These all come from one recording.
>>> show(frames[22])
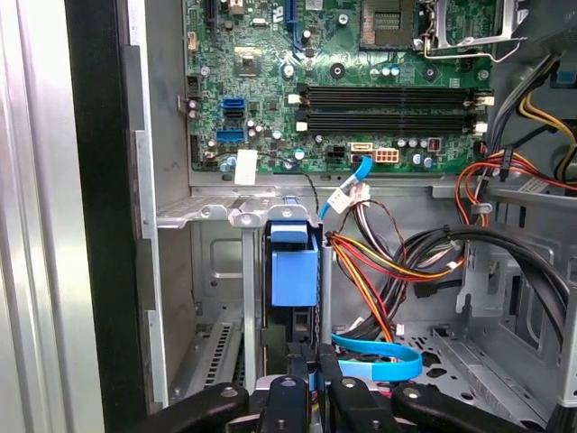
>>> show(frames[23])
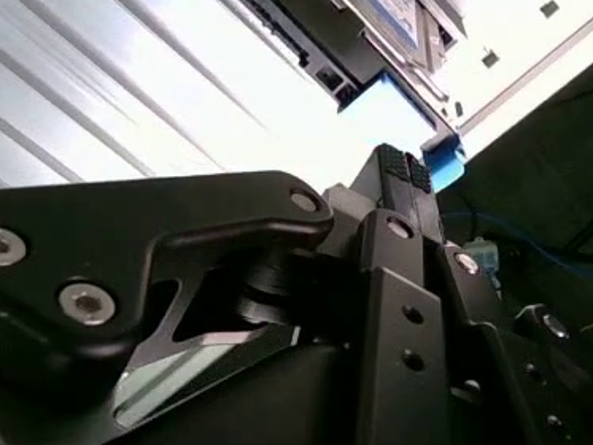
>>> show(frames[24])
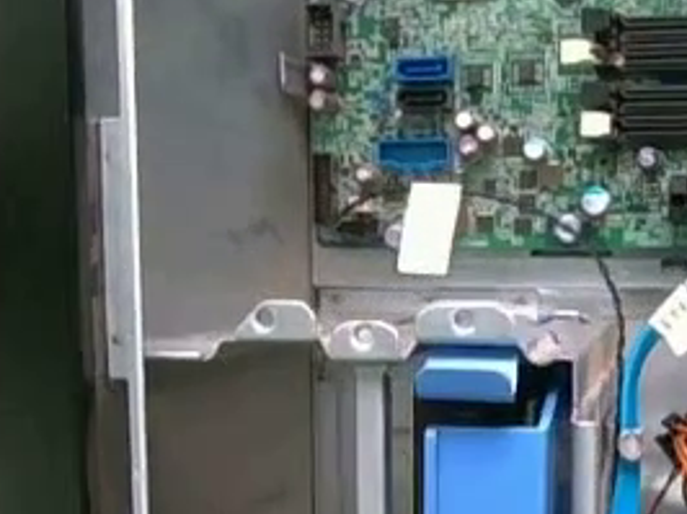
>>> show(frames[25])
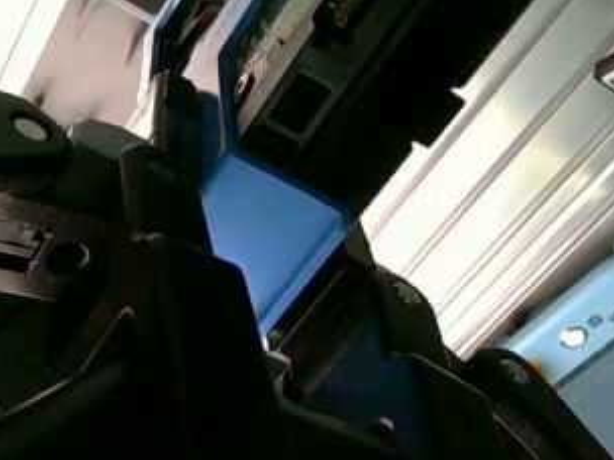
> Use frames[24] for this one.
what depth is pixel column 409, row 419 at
roughly 7.4 inches
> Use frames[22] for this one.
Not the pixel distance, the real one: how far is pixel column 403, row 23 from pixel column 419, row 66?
roughly 1.4 inches
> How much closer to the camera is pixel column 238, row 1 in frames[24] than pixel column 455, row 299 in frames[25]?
11.7 inches
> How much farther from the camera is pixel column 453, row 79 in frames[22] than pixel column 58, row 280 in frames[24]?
4.2 inches
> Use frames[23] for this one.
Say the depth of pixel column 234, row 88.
roughly 14.7 inches
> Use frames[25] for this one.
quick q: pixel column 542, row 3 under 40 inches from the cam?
yes
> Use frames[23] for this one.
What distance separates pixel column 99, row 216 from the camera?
roughly 3.5 inches
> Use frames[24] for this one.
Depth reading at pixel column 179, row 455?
roughly 9.8 inches
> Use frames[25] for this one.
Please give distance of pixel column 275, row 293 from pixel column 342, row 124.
roughly 1.2 inches
